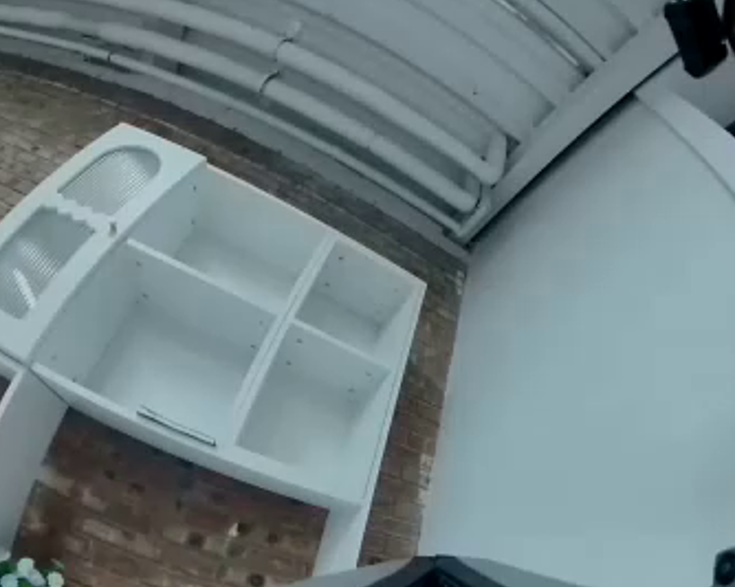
Please estimate how far the spot at pixel 575,295 lies from the spot at pixel 390,440. Report lengths in centimeters.
72.8 centimetres.
Depth reading at the spot at pixel 575,295 (centimeters)?
85.7 centimetres.
Report the depth value at the spot at pixel 390,440. Report lengths in centimeters.
98.6 centimetres.
Estimate the real-world distance between the spot at pixel 377,260 and the spot at pixel 491,379. Report lengths in centimeters.
51.4 centimetres.
Tell me the distance from the viewpoint to the spot at pixel 491,379. Report lengths in centimeters.
98.8 centimetres.
